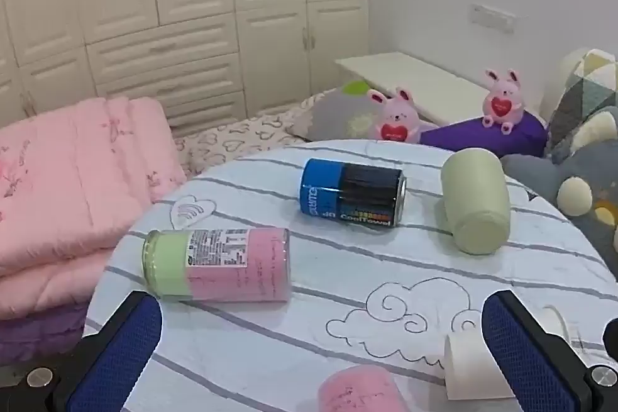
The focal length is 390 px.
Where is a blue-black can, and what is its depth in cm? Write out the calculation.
Position in the image: (353, 192)
Endpoints: (301, 186), (404, 200)
Apparent size = √((404 - 301)² + (200 - 186)²) = 104 px
Real size ≈ 11.1 cm
Distance from the camera = focal length × real size / apparent size = 390 × 11.1 / 104 = 41.6 cm
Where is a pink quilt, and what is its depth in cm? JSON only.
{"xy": [18, 226], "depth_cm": 67.4}
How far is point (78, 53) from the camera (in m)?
1.571
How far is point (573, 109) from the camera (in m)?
0.876
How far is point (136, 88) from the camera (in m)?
1.794
